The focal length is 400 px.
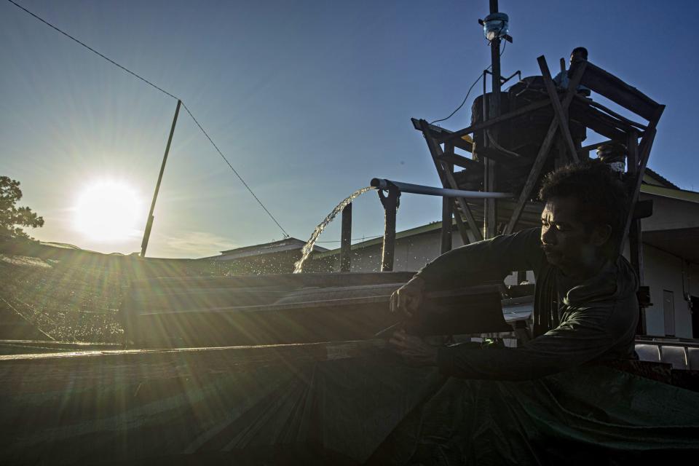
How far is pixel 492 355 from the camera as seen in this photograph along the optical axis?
162 centimetres

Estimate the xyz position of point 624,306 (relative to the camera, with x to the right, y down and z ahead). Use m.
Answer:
(1.26, 0.34, 1.85)

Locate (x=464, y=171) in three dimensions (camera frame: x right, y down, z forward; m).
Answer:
(2.07, -1.11, 7.29)

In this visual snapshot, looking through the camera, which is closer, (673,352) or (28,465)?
(28,465)

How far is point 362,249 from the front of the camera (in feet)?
49.1

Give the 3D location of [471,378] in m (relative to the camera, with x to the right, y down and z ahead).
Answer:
(0.51, 0.61, 1.67)

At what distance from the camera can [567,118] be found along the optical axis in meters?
5.55

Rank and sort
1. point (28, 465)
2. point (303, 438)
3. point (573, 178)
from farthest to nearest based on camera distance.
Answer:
point (573, 178) → point (303, 438) → point (28, 465)

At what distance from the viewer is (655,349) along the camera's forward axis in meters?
3.93

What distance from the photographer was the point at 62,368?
4.56 ft

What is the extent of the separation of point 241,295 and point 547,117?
5.32m

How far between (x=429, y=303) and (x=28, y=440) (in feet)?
6.38

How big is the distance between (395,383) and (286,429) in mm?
477

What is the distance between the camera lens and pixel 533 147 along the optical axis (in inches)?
249

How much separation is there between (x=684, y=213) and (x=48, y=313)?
11.5 m

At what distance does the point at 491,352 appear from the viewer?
64.2 inches

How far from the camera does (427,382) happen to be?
1716mm

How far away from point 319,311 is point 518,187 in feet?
16.5

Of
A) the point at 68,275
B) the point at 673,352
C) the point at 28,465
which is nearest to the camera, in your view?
the point at 28,465

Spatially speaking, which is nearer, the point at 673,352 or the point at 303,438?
the point at 303,438

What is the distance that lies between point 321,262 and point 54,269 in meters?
12.5

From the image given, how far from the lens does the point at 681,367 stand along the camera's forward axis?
3.77 meters
